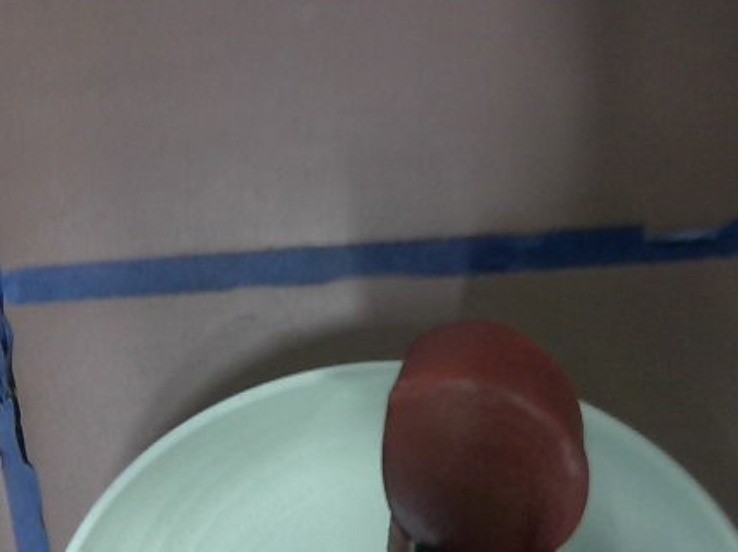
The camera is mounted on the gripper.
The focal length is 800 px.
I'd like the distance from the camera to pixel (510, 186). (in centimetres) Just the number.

24.3

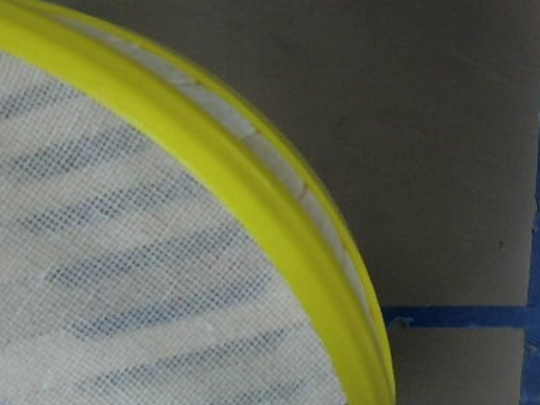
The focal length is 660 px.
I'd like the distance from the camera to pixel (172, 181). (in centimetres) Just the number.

14.7

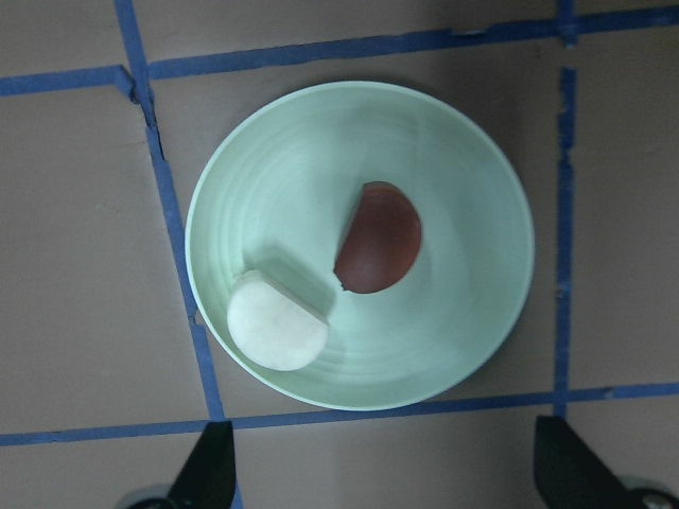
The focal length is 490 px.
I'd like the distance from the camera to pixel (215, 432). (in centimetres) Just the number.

13.7

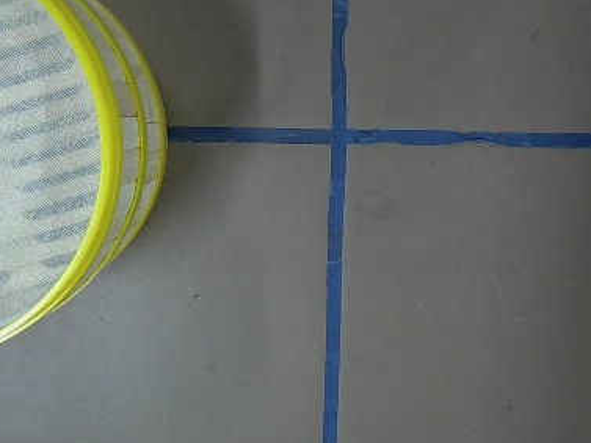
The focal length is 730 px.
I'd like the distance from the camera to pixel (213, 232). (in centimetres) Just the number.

48.9

